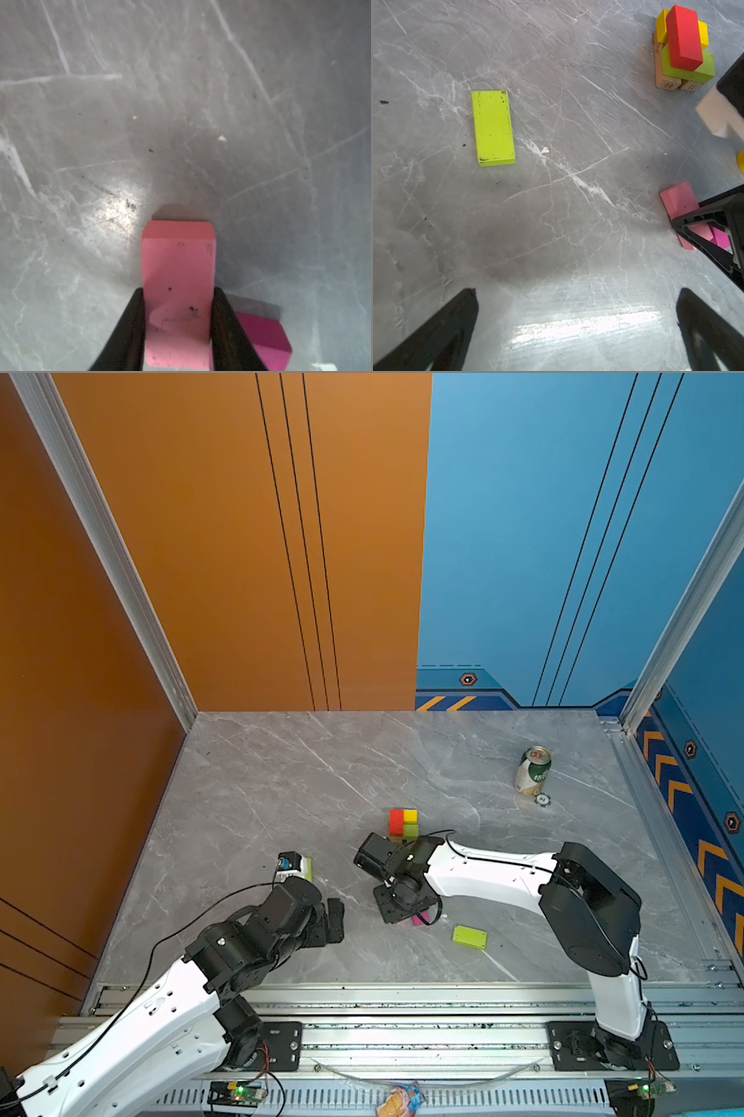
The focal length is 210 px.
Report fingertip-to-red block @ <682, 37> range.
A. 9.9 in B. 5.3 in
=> A
